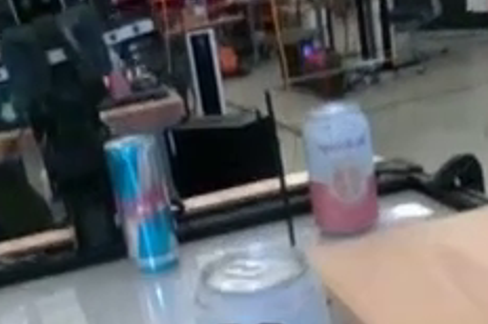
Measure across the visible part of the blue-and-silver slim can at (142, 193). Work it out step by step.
Physical size ≈ 13.8 cm
Opposite edges: (130, 135), (159, 271)
Size in pixels = sqrt((159 - 130)^2 + (271 - 135)^2) = 139 px
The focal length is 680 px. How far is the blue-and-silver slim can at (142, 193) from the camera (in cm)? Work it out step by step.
Distance = focal length * physical size / size in pixels = 680 * 13.8 / 139 = 67.5 cm
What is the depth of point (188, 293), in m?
0.63
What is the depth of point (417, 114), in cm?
406.7
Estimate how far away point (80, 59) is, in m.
0.55
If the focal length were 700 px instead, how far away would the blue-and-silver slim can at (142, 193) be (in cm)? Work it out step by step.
Distance = focal length * physical size / size in pixels = 700 * 13.8 / 139 = 69.5 cm
